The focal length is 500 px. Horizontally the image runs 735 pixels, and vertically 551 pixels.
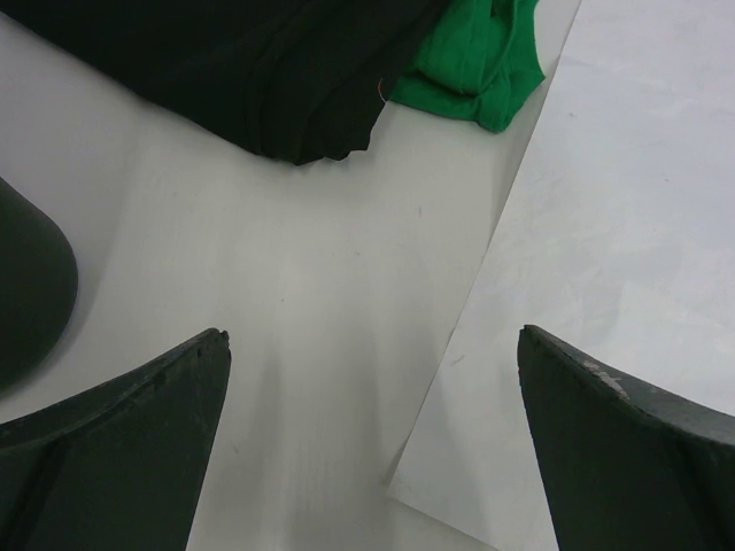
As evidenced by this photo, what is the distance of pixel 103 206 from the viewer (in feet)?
0.76

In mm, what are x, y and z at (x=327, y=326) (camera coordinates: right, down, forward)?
(-16, 21, 206)

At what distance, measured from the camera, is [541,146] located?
0.25 m

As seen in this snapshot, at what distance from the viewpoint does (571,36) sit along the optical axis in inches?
11.53

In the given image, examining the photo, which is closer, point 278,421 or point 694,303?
point 278,421

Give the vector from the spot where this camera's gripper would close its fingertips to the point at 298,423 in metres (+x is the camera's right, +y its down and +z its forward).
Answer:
(-0.028, 0.037, 0.039)

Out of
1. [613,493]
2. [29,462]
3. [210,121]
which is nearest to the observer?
[29,462]

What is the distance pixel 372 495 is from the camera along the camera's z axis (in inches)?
6.96

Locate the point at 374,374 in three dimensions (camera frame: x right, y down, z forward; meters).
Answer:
(0.003, 0.039, 0.197)

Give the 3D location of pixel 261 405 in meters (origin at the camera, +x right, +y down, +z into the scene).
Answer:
(-0.041, 0.050, 0.191)

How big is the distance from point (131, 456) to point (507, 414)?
0.462 feet

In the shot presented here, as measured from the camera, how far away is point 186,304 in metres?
0.21

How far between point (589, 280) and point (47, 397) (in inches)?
8.87

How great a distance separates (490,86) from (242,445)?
0.20 metres

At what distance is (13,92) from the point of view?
261 mm

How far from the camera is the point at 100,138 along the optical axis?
24.9 cm

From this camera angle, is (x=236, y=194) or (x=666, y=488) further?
(x=236, y=194)

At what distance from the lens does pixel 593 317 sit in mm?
208

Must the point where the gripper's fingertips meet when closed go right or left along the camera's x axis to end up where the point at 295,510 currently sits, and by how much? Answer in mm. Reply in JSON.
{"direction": "left", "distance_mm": 27}

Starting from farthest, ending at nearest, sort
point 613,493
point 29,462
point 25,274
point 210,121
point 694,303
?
point 210,121 → point 694,303 → point 25,274 → point 613,493 → point 29,462

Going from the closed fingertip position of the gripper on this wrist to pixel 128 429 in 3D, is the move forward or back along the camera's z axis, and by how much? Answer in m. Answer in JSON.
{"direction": "back", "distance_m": 0.060}

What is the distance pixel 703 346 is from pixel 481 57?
0.17m

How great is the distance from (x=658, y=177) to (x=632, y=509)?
210mm

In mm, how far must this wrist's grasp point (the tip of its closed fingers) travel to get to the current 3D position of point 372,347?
54

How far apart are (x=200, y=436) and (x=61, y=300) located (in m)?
0.11

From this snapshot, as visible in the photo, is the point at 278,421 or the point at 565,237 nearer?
the point at 278,421

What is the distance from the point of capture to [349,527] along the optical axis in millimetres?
172
